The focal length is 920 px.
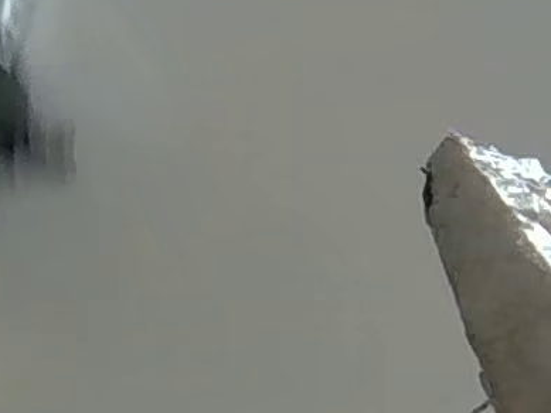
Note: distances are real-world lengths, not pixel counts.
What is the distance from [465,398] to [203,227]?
0.151m

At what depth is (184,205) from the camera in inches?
19.69

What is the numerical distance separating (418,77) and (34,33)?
8.69 inches

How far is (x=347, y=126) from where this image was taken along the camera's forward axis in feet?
1.632

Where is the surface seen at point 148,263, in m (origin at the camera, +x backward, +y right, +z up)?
(-0.496, -0.070, -0.032)

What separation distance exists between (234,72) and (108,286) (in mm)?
136

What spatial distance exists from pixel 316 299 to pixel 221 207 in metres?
0.069

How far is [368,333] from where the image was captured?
1.549 feet

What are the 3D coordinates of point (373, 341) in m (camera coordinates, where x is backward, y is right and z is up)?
(-0.471, 0.044, -0.067)

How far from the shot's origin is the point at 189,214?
49.9 centimetres

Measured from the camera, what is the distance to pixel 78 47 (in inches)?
20.92

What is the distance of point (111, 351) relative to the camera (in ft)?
1.600

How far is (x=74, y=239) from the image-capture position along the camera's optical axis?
50.5cm

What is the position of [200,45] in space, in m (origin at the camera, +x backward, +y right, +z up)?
(-0.518, -0.043, 0.089)

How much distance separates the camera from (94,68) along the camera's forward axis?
52.6 centimetres

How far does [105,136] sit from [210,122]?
0.197ft

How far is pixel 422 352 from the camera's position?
467 millimetres
